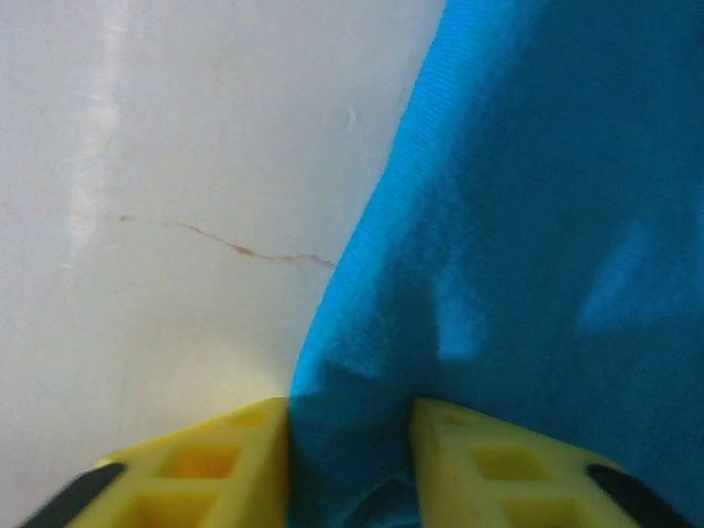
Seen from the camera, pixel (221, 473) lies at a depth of 7.3 cm.
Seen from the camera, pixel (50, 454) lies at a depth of 9.4 cm.
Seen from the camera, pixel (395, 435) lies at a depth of 8.8 cm.
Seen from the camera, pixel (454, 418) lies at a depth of 8.1 cm.
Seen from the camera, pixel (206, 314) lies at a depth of 8.7 cm.
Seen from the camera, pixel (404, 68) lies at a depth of 7.6 cm.
